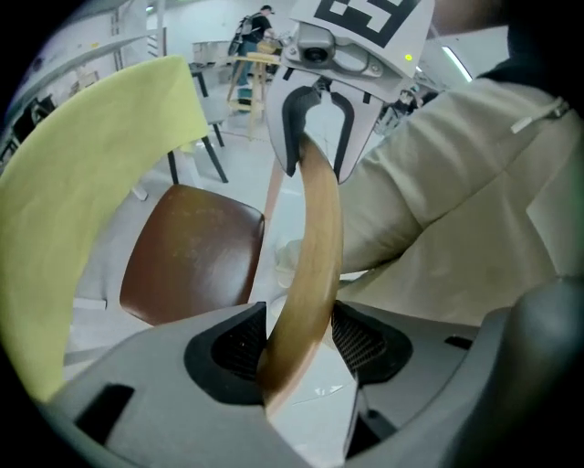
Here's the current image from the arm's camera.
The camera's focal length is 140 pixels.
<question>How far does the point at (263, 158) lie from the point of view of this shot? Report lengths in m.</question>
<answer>1.098 metres.</answer>
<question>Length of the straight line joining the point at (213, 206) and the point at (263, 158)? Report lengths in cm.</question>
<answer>94.9 centimetres.</answer>
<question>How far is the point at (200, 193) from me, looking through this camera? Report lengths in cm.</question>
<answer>35.3 centimetres.</answer>
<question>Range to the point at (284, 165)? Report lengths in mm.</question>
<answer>137 millimetres.</answer>
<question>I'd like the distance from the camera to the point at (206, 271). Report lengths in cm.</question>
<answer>28.5 centimetres.</answer>
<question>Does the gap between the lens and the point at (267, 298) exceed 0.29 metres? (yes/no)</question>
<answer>Yes.</answer>
